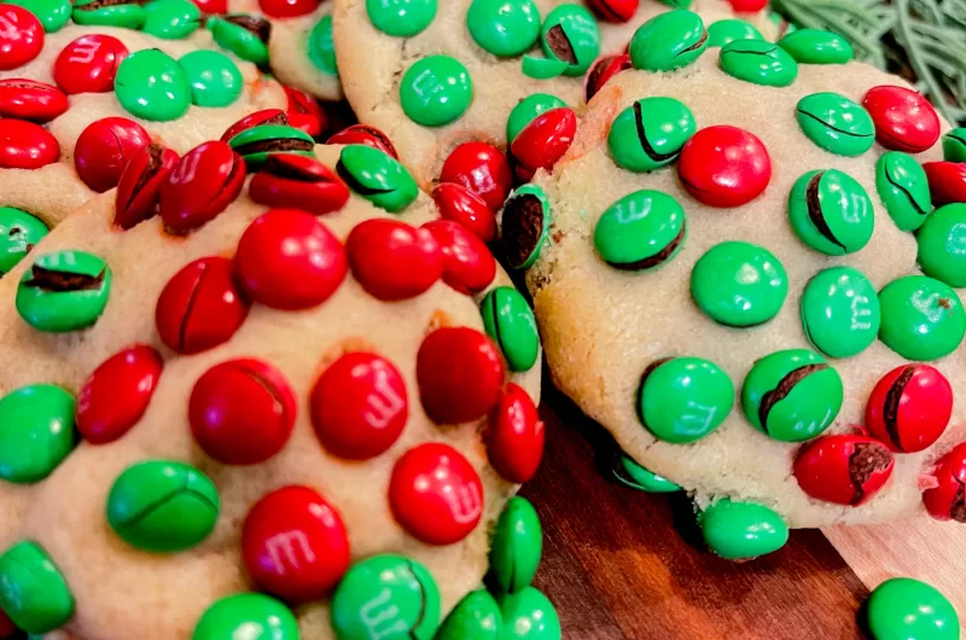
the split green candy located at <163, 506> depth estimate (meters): 0.148
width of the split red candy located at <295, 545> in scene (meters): 0.014
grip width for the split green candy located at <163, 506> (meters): 0.013
